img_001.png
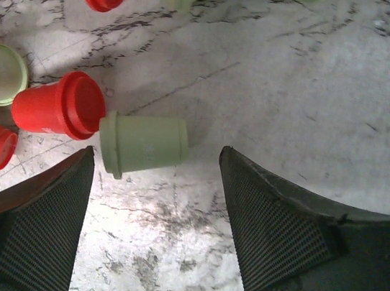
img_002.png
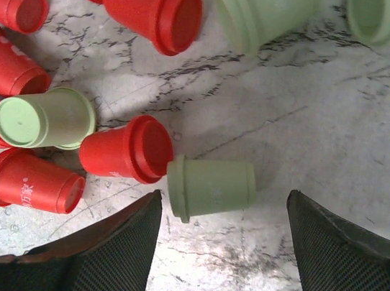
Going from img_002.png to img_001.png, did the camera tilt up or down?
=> down
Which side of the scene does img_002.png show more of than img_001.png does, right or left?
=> left
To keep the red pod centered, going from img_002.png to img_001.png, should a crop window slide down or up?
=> up
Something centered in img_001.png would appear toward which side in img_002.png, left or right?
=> right
